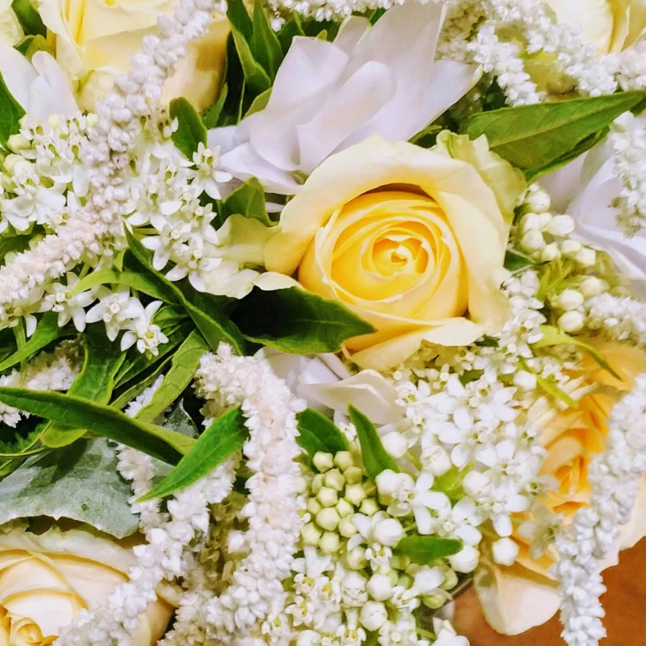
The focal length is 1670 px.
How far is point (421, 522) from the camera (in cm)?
35.7
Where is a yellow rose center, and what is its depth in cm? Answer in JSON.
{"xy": [390, 255], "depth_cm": 36.2}
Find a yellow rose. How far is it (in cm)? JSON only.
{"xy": [572, 493], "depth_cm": 38.7}
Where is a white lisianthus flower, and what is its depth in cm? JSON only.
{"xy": [346, 98], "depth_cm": 36.1}
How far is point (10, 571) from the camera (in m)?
0.380
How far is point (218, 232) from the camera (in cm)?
37.6
